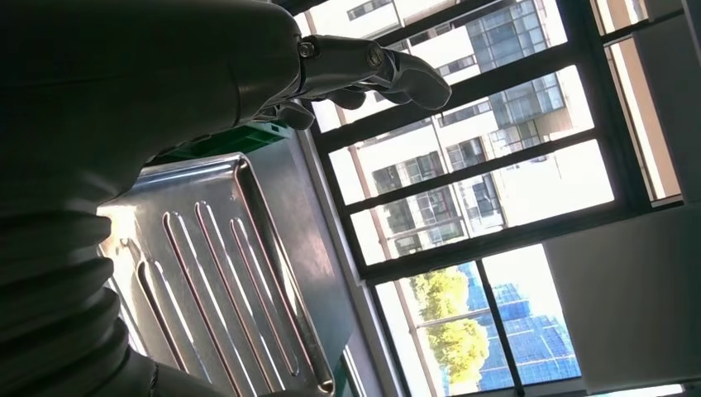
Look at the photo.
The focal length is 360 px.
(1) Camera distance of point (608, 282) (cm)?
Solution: 277 centimetres
